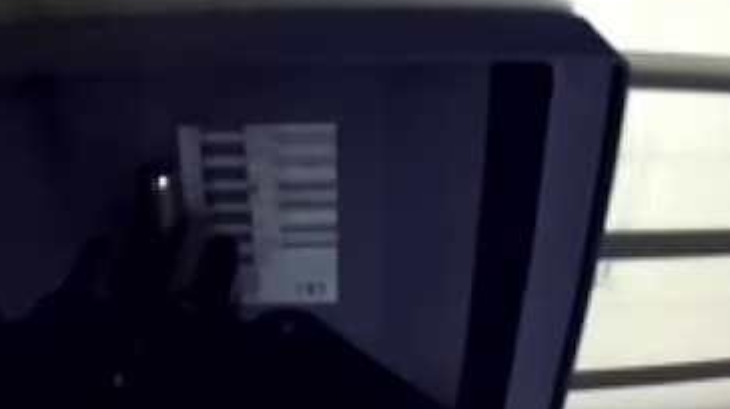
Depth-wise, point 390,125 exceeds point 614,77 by 28 mm.
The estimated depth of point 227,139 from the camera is 172 mm.
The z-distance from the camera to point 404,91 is 168 mm.
